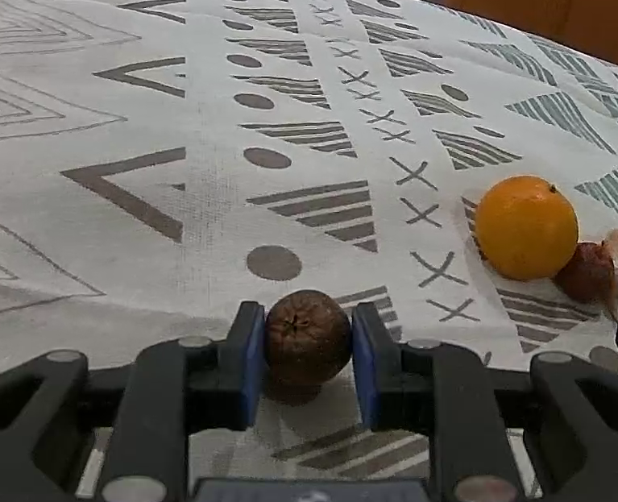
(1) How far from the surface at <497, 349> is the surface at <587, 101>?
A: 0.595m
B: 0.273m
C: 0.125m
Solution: B: 0.273m
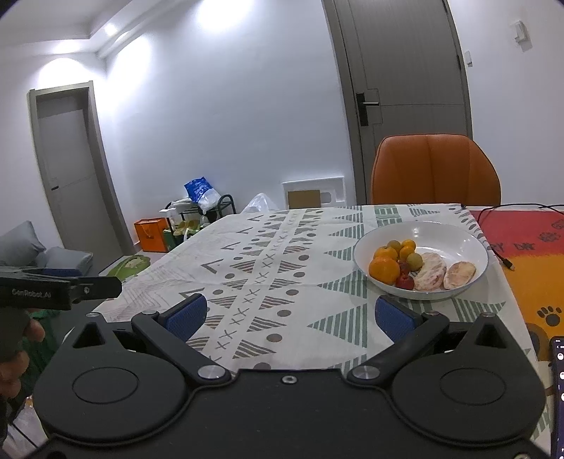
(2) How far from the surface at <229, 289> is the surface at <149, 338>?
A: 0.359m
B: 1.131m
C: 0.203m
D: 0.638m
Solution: A: 0.359m
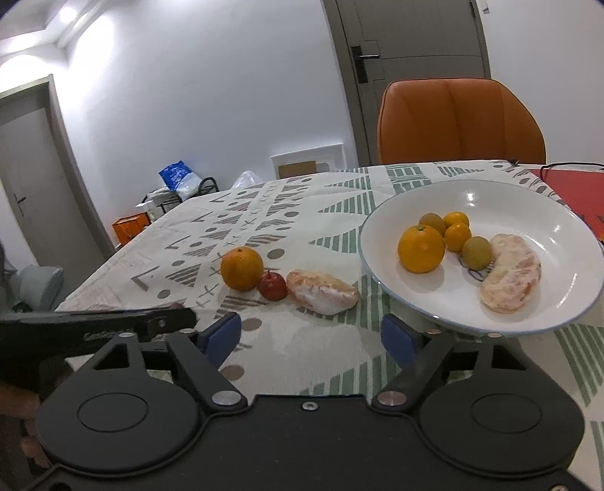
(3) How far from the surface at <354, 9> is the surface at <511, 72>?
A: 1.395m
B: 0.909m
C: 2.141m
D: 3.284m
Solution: B: 0.909m
